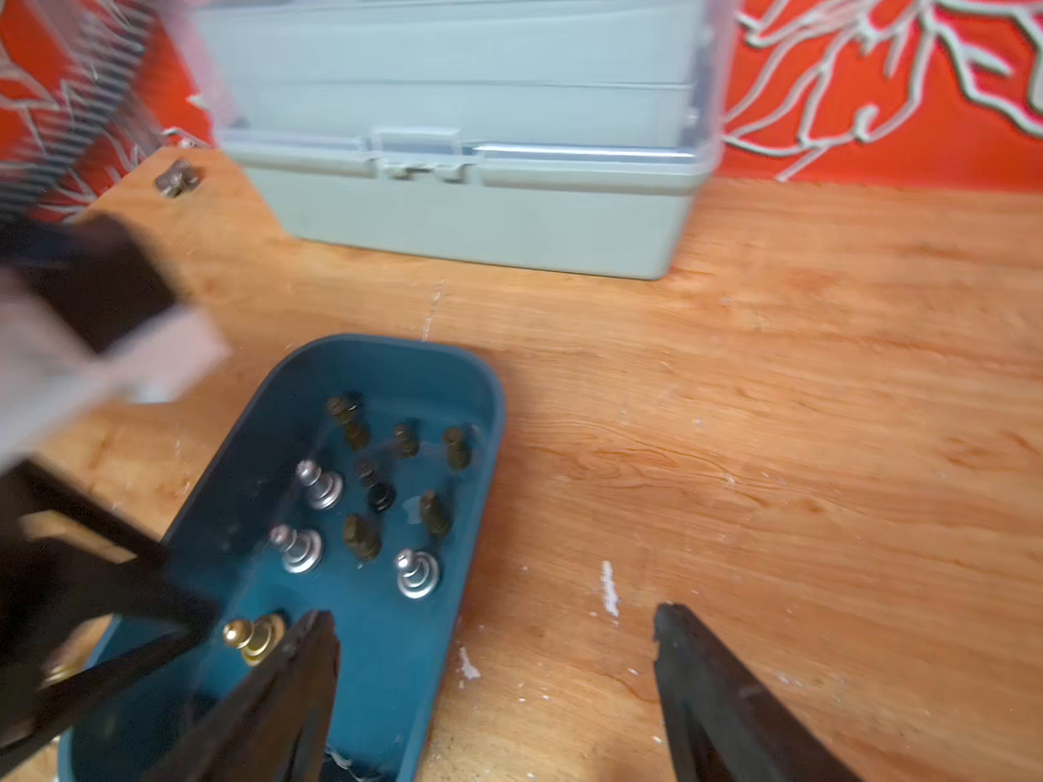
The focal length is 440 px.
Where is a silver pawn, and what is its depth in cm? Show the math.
Position in the image: (323, 484)
Opposite edges: (312, 460), (331, 505)
Size in pixels = √((331 − 312)² + (505 − 460)²) = 49 px
Actual size ≈ 3.4 cm
Depth = focal length × actual size / size in pixels = 440 × 3.4 / 49 = 30.5 cm
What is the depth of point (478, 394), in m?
0.295
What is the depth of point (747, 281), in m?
0.380
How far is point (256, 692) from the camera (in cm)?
7.0
